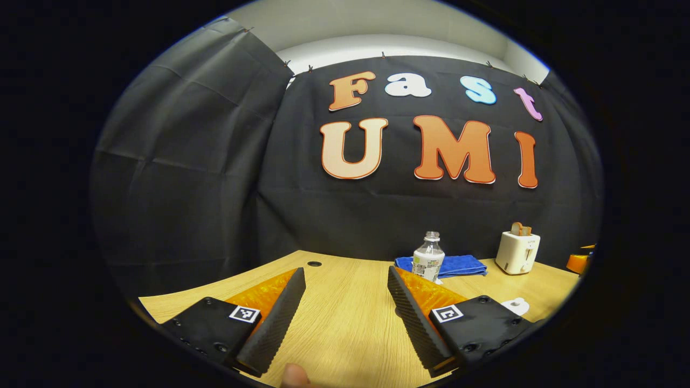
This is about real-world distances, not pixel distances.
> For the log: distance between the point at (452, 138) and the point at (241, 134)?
98.9 centimetres
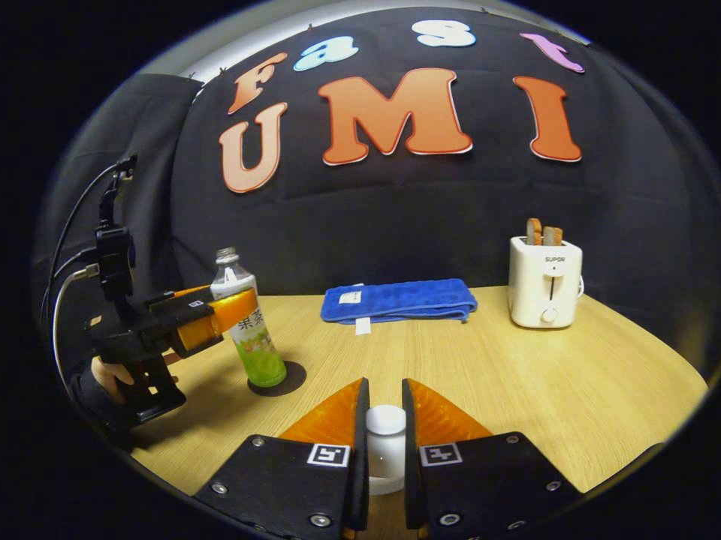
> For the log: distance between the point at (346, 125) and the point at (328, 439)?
67.3 centimetres
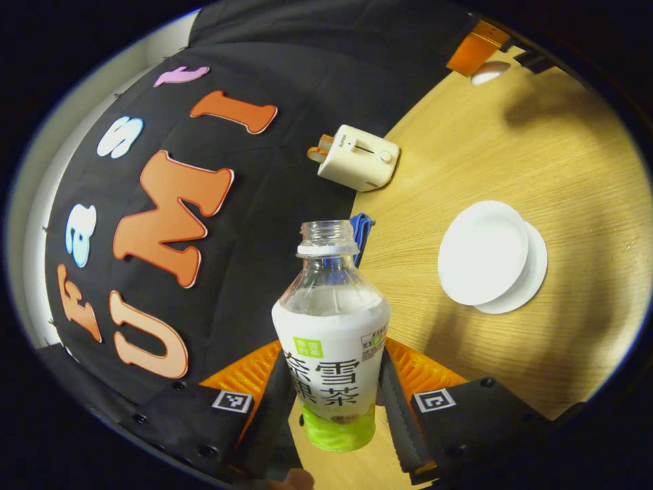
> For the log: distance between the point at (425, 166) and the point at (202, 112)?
68.3 centimetres
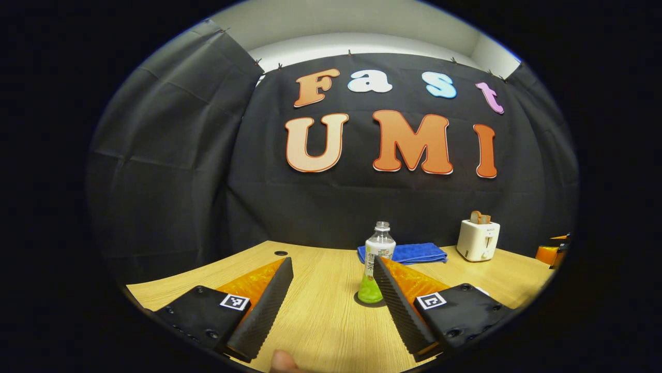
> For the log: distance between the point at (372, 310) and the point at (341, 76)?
117.3 centimetres
